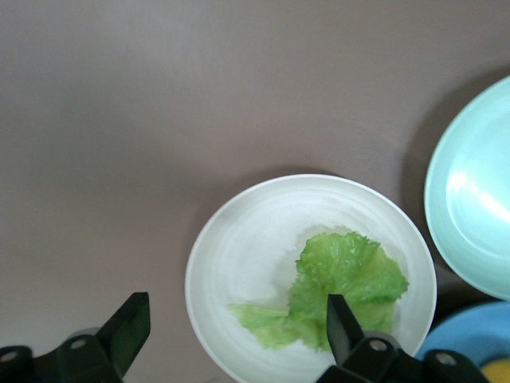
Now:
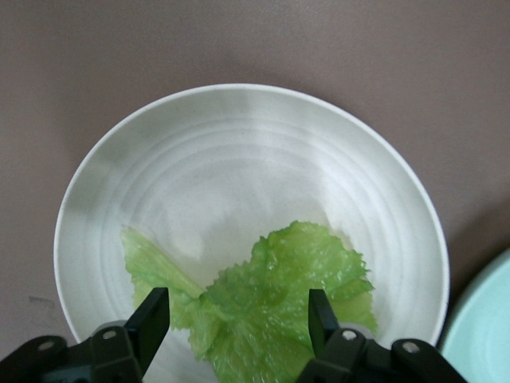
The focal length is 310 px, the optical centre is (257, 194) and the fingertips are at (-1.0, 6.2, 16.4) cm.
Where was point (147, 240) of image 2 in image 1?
[243, 304]
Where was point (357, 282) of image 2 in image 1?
[367, 247]
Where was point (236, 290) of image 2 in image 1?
[303, 296]
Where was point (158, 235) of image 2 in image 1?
[246, 298]
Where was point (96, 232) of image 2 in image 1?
[214, 318]
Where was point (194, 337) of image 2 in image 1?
[306, 339]
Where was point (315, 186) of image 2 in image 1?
[305, 214]
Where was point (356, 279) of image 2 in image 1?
[365, 245]
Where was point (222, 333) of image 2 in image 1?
[320, 327]
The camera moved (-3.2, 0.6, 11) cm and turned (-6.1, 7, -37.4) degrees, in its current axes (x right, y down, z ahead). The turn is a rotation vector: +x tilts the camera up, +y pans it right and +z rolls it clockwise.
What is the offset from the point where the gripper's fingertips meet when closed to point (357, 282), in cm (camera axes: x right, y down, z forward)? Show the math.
Same point in image 1: (367, 247)
Lens distortion: small
With the camera's turn undone = (367, 247) rotated by (6.1, -7, 37.4) degrees = (285, 256)
Shift in x = 285 − 357 = -72 px
Pixels from centre = 285 − 257 = 28 px
Depth = (focal length × move right − pixels from centre × move ahead) ÷ shift = (310 × (-3.2) − 28 × 11) ÷ (-72) = (-992 − 308) ÷ (-72) = -1300 ÷ (-72) = 18.1 cm
Right of the camera = (x − centre x) × depth ÷ focal length = (357 − 257) × 18.1 ÷ 310 = 5.8 cm
Down from the camera = (y − centre y) × depth ÷ focal length = (282 − 194) × 18.1 ÷ 310 = 5.1 cm
Offset = (right, down, depth) − fingertips = (5.8, 5.1, 18.1) − (-1.0, 6.2, 16.4) = (6.8, -1.1, 1.7) cm
Between the fingers? no
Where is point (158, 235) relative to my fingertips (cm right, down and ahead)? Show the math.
Same point in image 1: (246, 298)
Lens distortion: small
With the camera's turn undone = (246, 298) rotated by (6.1, -7, 37.4) degrees = (160, 227)
Shift in y = 227 − 235 = -8 px, too small to triangulate
Estimated depth ≈ 19.7 cm
Right of the camera = (x − centre x) × depth ÷ focal length = (158 − 257) × 19.7 ÷ 310 = -6.3 cm
Down from the camera = (y − centre y) × depth ÷ focal length = (235 − 194) × 19.7 ÷ 310 = 2.6 cm
Offset = (right, down, depth) − fingertips = (-6.3, 2.6, 19.7) − (-1.0, 6.2, 16.4) = (-5.3, -3.6, 3.3) cm
Between the fingers? no
